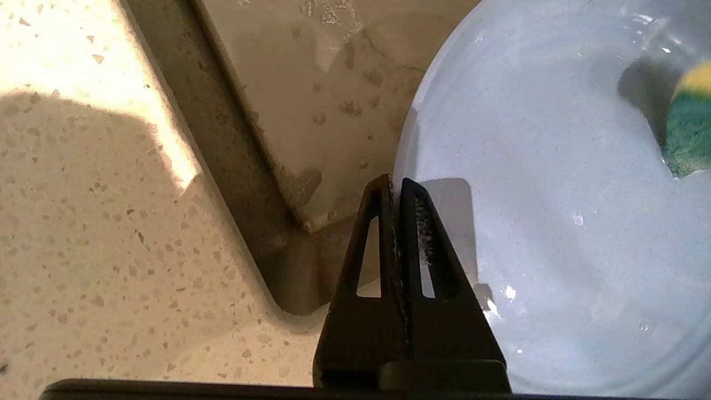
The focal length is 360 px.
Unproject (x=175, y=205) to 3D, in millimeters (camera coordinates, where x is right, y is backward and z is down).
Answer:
(-72, -142, 0)

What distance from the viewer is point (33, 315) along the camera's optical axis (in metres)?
0.134

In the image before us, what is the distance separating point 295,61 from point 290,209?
13.7cm

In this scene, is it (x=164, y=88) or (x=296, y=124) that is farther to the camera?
(x=296, y=124)

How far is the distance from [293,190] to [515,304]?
23.2cm

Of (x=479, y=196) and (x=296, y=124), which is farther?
(x=296, y=124)

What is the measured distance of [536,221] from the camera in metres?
0.162

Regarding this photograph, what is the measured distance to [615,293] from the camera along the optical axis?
0.174m

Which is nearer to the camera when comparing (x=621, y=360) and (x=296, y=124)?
(x=621, y=360)

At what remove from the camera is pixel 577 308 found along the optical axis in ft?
0.558

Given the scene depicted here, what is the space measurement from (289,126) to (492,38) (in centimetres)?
23.5

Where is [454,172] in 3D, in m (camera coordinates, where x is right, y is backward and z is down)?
(0.039, -0.144, -0.013)

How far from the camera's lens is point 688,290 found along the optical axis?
179 millimetres

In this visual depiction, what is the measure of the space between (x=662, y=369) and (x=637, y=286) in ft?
0.132

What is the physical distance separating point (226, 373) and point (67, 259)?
0.075 m

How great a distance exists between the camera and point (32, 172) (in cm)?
13.3

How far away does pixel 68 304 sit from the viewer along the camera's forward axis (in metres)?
0.136

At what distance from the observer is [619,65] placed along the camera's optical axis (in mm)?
159

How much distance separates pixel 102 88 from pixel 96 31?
21 mm

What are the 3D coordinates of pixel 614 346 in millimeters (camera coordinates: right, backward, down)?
(124, -172, 68)

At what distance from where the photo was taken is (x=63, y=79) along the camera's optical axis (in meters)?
0.134
